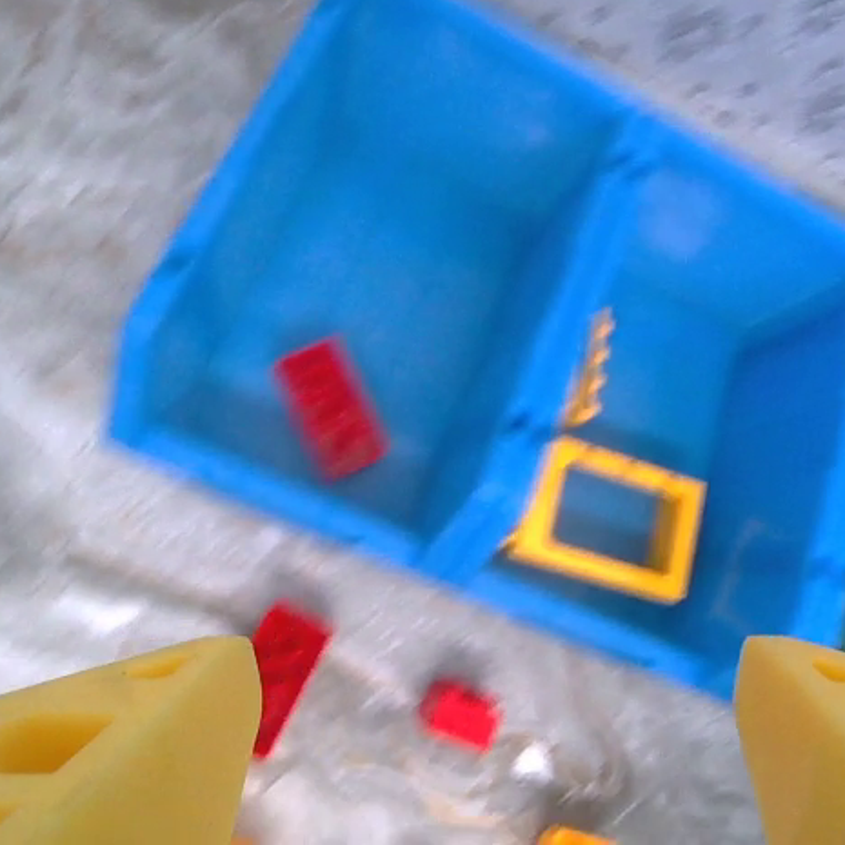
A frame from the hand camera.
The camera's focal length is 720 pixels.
The along-axis distance from the fingertips to the bin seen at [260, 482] works out to 19.3 cm.
Relative to the jaws, the side-to-side position of the bin is 10.1 cm to the left.
